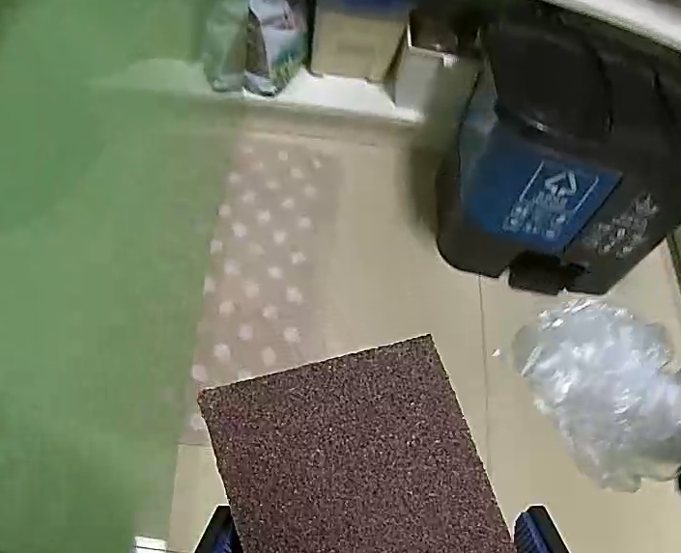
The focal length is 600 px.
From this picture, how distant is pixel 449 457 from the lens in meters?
0.106

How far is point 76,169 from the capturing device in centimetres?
26.6

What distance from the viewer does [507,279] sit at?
3.377 ft

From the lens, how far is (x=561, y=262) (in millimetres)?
979

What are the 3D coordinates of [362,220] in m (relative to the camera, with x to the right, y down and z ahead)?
(0.038, -0.099, 1.049)

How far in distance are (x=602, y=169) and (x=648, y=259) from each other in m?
0.475

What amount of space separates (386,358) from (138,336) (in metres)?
0.392

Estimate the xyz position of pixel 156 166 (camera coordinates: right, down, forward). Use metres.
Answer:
(-0.145, -0.090, 0.451)

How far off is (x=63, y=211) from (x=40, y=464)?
11.8 centimetres

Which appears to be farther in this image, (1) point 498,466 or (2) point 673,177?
(1) point 498,466

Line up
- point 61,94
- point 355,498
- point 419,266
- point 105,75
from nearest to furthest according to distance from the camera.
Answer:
point 355,498 < point 61,94 < point 105,75 < point 419,266

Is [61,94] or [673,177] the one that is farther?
[673,177]

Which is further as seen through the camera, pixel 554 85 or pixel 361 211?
pixel 361 211

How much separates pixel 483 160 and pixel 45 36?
714 mm

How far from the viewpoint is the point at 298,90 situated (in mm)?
1075

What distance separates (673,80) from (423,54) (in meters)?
0.428

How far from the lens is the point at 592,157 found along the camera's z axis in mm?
733

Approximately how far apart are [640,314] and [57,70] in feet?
3.532

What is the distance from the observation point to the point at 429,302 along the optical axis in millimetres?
977

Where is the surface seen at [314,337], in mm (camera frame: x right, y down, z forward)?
(-40, 93, 909)

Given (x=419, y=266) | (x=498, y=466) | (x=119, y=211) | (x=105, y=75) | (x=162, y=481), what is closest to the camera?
(x=105, y=75)

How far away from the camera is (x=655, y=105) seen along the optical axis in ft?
2.580

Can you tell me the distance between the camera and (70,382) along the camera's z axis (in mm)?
292
